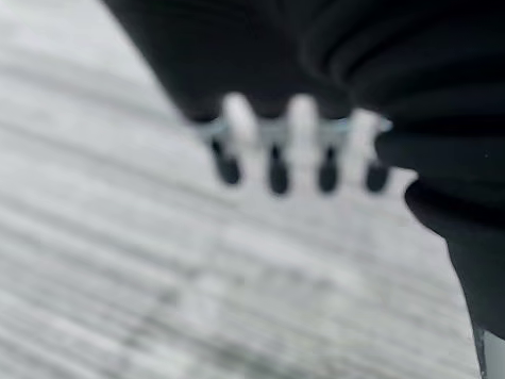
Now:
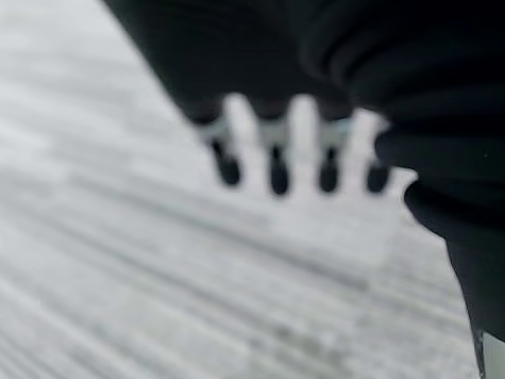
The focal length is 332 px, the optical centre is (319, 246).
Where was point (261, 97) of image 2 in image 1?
on the gripper
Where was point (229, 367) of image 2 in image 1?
[129, 217]
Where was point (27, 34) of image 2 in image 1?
out of view
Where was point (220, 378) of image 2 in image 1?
[121, 225]
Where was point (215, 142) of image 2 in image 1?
on the gripper
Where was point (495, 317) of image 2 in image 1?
on the gripper
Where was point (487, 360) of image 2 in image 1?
on the gripper
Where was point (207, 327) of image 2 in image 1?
[107, 186]
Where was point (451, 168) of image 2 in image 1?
on the gripper
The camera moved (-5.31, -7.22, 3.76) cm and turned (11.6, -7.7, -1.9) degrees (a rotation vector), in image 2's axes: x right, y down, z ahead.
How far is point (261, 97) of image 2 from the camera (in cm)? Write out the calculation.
Same point in image 1: it moves with the camera, so can't triangulate
Depth by eye ≈ 11.3 cm
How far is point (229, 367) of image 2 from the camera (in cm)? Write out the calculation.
Same point in image 1: (129, 217)
Lens distortion: small
Corrected for the turn = (129, 217) rotated by (-11.6, 7.7, 1.9) degrees = (184, 279)
Parallax in y = 279 − 367 = -88 px
Pixels from centre = 279 − 246 = 33 px
Depth = (focal length × move down − pixels from centre × move ahead) ÷ parallax = (332 × (-7.22) − 33 × 3.76) ÷ (-88) = (-2397.04 − 124.08) ÷ (-88) = -2521.12 ÷ (-88) = 28.6 cm
